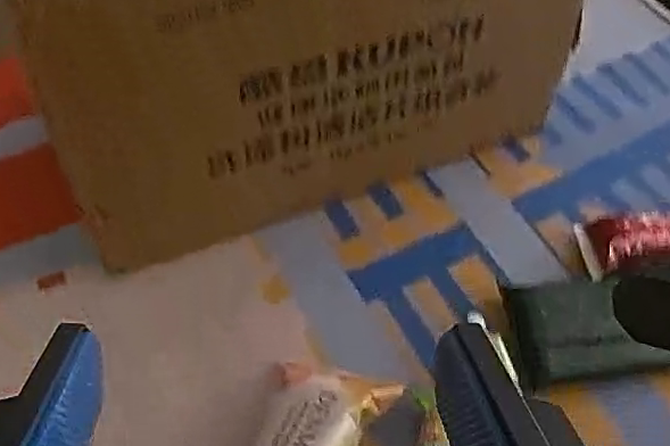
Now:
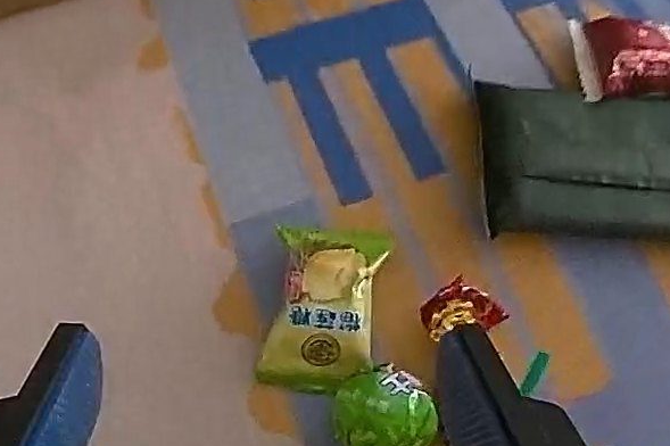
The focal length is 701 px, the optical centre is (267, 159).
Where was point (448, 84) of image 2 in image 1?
[494, 288]
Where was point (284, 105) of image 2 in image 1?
[383, 317]
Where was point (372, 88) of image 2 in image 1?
[443, 297]
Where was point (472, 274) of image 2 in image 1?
hidden
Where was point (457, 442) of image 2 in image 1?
on the gripper
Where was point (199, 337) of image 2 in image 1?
out of view
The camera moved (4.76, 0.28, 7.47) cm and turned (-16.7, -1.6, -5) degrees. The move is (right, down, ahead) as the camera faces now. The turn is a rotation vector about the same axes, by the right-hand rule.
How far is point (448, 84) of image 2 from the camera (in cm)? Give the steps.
Match in image 1: (494, 288)
Lens distortion: too large to triangulate
Depth ≈ 21.3 cm
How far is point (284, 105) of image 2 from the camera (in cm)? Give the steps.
Match in image 1: (383, 317)
Lens distortion: small
Corrected for the turn = (383, 317) rotated by (16.7, 1.6, 5) degrees = (395, 121)
Disparity in x = 395 - 284 = 111 px
Pixels from centre = 395 - 267 = 128 px
Depth = (focal length · move right - pixels from centre · move ahead) / disparity = (701 · 4.76 - 128 · 7.47) / 111 = (3336.76 - 956.16) / 111 = 2380.6 / 111 = 21.4 cm
